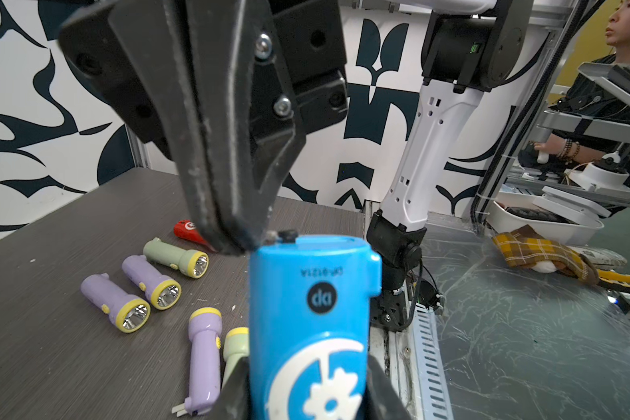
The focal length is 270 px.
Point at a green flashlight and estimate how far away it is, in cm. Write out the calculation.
Pixel: (187, 261)
Opposite edges: (144, 248), (207, 268)
Span in pixels = sqrt((207 - 144)**2 + (268 - 248)**2) = 66 px
Physical span ~ 12.7 cm
Distance = focal length * physical span / span in pixels = 270 * 12.7 / 66 = 52.0 cm
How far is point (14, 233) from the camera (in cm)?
54.8
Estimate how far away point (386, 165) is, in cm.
73.9
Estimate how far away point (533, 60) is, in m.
0.562
